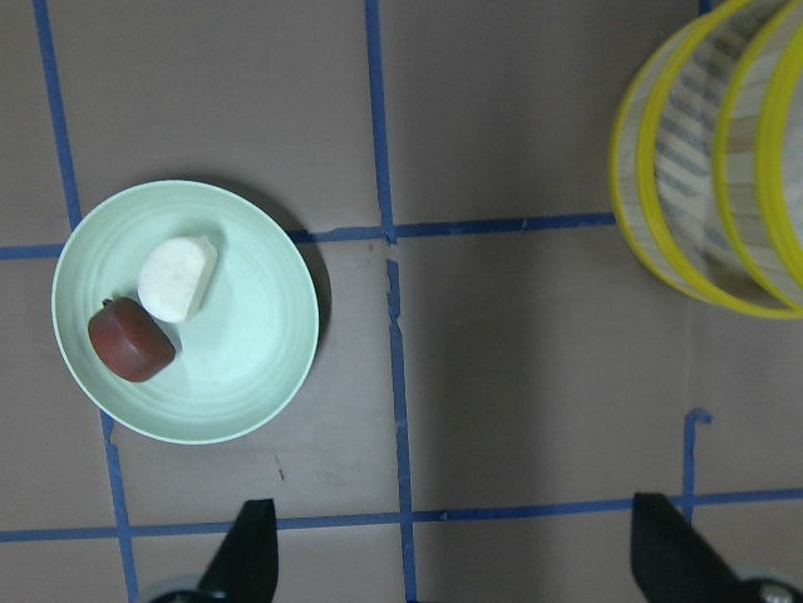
How far away does the green plate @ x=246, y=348 sit from the point where this was shot? (Unit: m) No need to be exact. Format: JSON
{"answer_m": 0.47}
right shift needed to reach the green plate? Format: JSON
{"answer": false}
